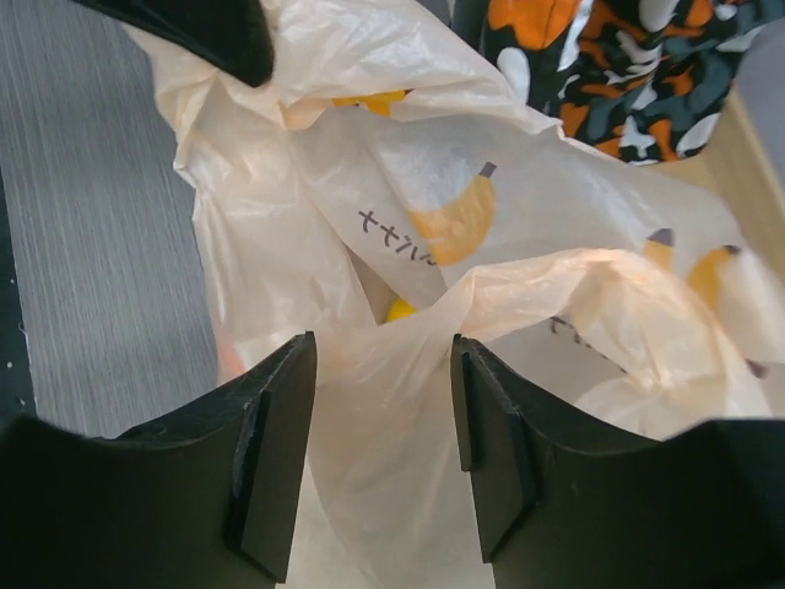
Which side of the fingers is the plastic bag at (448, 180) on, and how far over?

0.023m to the right

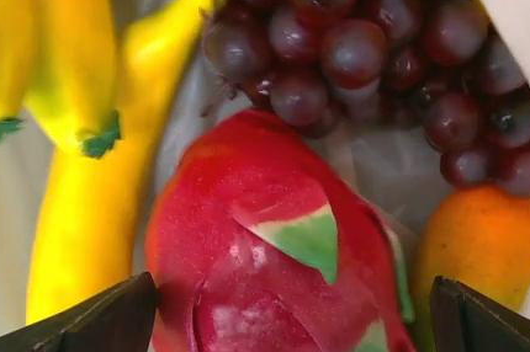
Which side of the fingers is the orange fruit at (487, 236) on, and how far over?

0.075m to the right

